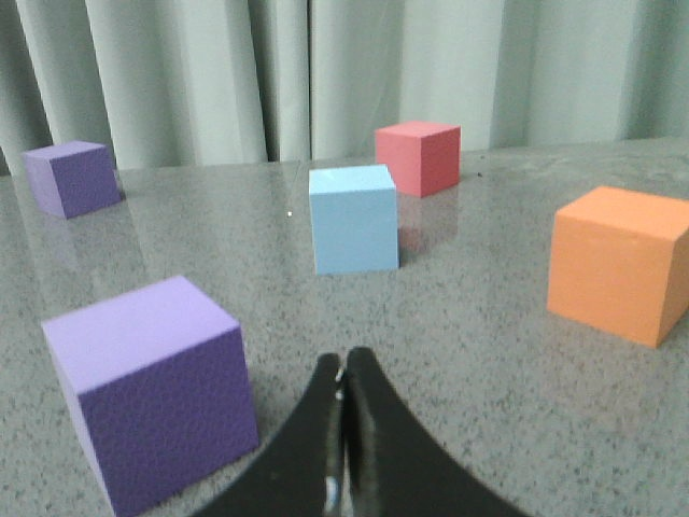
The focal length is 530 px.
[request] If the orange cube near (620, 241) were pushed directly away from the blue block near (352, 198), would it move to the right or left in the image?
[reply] right
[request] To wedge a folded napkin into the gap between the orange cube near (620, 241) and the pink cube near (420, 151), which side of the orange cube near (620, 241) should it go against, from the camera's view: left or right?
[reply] left
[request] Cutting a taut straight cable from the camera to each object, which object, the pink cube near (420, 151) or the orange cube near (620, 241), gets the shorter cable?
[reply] the orange cube
